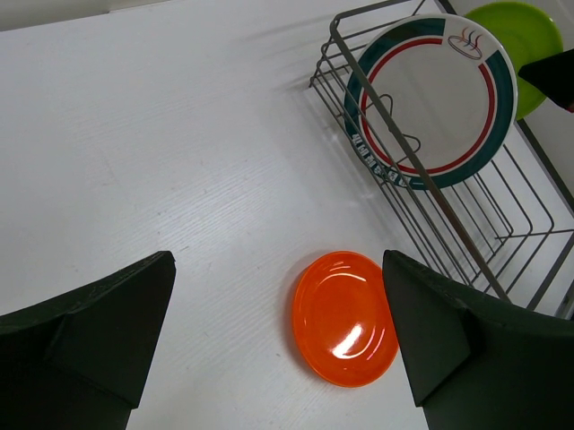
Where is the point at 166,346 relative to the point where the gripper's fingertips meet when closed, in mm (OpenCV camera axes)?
(-109, 102, 177)

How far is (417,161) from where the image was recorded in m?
0.38

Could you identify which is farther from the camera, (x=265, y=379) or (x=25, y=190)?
(x=265, y=379)

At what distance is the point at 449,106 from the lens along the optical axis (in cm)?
40.3

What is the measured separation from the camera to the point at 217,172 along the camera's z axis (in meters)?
0.40

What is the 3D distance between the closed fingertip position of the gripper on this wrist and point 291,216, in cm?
27.4

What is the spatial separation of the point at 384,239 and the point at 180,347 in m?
0.29

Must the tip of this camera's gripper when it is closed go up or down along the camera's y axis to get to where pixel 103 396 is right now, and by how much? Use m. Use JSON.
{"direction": "down", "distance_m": 0.032}

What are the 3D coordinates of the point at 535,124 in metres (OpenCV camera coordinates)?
(0.516, -0.199, 0.727)

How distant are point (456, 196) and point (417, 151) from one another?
161 mm

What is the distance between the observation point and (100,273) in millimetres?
319

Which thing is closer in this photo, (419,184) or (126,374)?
(126,374)

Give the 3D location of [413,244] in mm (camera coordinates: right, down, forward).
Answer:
(177, 34, 498)

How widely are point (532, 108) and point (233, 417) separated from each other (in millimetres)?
480

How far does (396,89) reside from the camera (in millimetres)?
430

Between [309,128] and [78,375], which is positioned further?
[309,128]

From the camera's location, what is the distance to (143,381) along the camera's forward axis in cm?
12.1

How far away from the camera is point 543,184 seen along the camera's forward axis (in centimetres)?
69.9

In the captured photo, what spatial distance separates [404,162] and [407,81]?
99 millimetres

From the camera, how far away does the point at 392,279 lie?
137mm

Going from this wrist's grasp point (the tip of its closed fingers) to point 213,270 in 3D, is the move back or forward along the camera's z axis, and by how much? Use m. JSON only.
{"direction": "forward", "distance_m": 0.216}

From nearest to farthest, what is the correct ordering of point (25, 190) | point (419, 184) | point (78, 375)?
point (78, 375) < point (25, 190) < point (419, 184)

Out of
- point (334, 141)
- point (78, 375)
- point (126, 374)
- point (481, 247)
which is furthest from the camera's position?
point (481, 247)

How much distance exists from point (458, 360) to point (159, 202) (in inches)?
12.98

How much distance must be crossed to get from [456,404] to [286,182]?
0.36 metres

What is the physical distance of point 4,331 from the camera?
6.7 cm

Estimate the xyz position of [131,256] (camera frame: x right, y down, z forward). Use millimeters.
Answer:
(-151, 35, 334)
